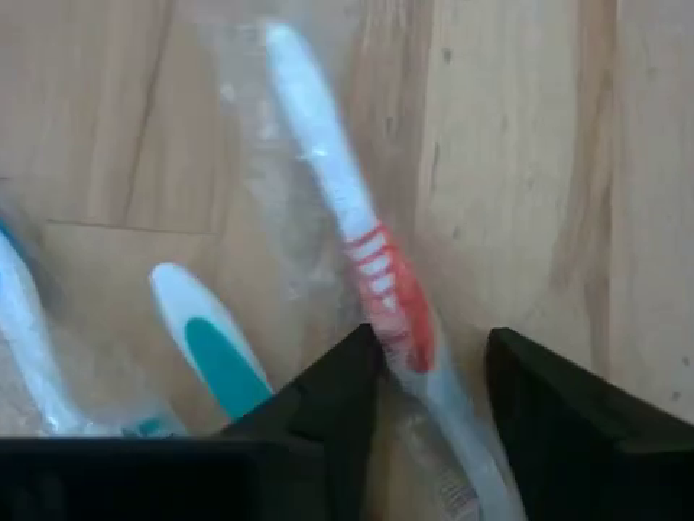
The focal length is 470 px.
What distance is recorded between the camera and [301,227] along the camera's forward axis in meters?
0.10

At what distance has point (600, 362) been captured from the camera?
0.09 meters

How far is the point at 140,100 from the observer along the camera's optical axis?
0.11 m

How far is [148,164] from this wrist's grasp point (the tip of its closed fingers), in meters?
0.07

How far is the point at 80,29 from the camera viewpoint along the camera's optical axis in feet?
0.38

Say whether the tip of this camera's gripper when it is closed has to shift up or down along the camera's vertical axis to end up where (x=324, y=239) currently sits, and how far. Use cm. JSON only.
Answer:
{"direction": "up", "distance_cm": 2.3}

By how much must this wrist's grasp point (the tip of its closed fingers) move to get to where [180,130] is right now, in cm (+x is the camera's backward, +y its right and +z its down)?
(0.0, -5.7, -4.8)

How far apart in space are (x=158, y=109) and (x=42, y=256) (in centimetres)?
4.1

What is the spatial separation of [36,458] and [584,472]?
6.2 centimetres

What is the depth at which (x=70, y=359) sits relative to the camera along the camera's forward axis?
0.339 ft

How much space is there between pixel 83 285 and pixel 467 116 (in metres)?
0.09

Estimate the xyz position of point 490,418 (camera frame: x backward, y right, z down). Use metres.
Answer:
(-0.093, 0.029, 0.032)

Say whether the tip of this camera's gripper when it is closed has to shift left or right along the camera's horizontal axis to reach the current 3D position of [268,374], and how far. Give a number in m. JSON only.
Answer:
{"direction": "left", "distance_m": 0.035}

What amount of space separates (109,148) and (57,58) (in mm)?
26

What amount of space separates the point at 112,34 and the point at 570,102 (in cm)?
10.7

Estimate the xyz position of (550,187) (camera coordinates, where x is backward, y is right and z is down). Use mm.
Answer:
(-96, 44, -16)

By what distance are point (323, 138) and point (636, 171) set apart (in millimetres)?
69

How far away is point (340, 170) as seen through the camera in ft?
0.32

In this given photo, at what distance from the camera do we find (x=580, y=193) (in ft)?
0.31

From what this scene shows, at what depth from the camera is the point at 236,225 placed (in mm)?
103

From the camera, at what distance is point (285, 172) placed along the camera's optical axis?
0.10 metres

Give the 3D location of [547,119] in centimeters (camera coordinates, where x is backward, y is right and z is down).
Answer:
(-9.9, 4.4, -3.1)
